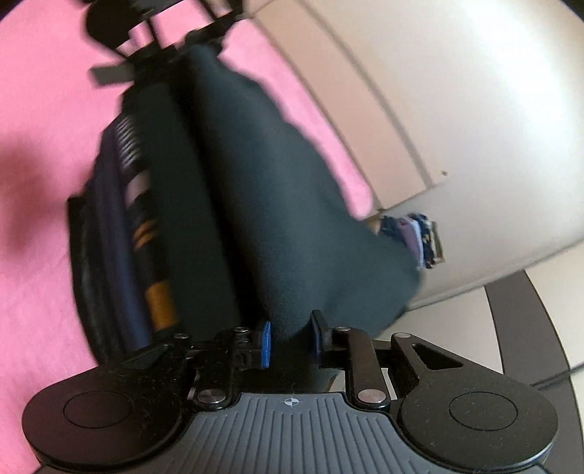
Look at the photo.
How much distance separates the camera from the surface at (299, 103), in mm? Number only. 1191
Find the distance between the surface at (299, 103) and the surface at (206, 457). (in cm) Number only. 140.2
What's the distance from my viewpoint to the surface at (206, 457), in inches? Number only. 1.6
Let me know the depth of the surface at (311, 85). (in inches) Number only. 53.7
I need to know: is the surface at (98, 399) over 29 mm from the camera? Yep
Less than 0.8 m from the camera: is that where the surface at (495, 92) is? Nope
